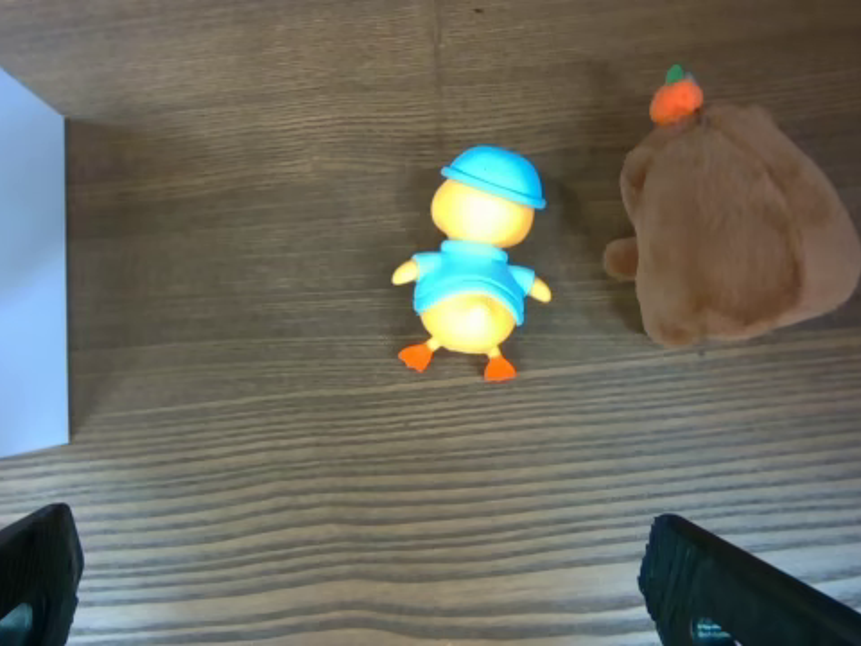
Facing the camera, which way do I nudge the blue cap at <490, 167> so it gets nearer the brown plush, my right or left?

left

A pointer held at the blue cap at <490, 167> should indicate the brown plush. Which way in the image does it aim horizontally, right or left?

right

